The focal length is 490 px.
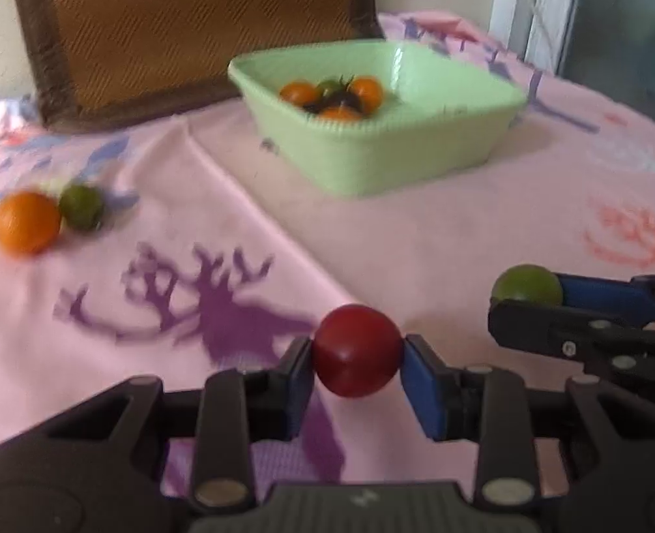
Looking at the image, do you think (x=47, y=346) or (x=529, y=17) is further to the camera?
(x=529, y=17)

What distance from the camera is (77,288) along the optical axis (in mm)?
217

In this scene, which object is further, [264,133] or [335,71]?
[335,71]

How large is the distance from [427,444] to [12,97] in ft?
1.554

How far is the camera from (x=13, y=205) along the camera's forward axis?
212 mm

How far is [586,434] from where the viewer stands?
2.86 inches

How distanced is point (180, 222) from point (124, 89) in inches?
9.61

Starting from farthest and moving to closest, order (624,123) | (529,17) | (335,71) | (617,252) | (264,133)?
(529,17), (624,123), (335,71), (264,133), (617,252)

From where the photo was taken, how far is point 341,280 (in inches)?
9.02

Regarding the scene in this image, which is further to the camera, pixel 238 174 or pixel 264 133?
pixel 264 133

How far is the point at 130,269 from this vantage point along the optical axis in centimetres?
23.0

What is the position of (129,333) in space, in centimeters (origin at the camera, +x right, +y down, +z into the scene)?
(-8.6, 3.0, 19.8)

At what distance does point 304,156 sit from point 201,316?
0.400ft

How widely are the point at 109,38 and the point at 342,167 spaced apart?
0.998ft

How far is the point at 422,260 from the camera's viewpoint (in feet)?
0.798

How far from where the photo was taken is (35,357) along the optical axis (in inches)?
7.17

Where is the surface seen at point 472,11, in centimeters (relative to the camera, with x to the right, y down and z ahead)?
(21.2, -37.7, 62.7)

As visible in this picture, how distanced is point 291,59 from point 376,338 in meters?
0.290

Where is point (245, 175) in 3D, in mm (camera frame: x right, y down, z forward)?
(-53, -57, 302)

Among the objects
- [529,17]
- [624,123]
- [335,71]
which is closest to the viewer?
[335,71]

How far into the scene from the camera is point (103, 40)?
1.296 ft

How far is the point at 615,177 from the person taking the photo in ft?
1.070
